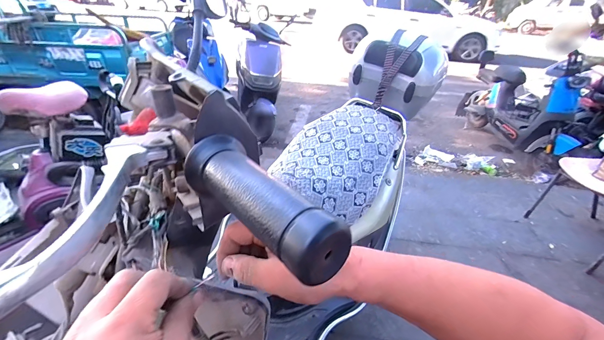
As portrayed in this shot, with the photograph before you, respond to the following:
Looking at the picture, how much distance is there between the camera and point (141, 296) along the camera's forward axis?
22.1 cm

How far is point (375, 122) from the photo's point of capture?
3.660 ft

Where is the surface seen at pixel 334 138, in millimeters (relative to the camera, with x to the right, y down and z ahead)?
(114, -108, 1004)

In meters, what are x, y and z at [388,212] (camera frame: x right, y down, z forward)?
(0.311, 0.152, 1.048)

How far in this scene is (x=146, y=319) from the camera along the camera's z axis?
21.6cm

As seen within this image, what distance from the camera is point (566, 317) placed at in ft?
0.91

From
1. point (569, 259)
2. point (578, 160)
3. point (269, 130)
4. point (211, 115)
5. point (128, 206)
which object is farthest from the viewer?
point (269, 130)

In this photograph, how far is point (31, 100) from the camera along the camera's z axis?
1161mm

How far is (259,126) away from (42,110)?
1722 mm

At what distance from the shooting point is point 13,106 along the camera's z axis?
113.7cm

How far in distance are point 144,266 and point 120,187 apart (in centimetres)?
19.6

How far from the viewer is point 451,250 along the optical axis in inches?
67.68

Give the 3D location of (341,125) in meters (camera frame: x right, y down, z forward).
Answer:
(0.145, -0.163, 1.061)

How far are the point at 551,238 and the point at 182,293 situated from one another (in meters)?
2.40

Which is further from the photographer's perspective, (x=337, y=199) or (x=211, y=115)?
(x=337, y=199)

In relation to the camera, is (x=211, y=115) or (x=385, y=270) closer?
(x=211, y=115)

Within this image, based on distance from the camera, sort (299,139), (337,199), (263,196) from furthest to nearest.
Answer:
1. (299,139)
2. (337,199)
3. (263,196)

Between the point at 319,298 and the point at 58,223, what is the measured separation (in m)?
0.47

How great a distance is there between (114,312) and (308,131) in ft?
2.91

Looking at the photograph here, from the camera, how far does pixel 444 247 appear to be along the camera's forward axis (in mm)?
1729

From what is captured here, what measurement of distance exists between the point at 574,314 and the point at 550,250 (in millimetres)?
1943

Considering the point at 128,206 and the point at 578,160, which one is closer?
the point at 128,206

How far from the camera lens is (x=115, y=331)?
0.20 m
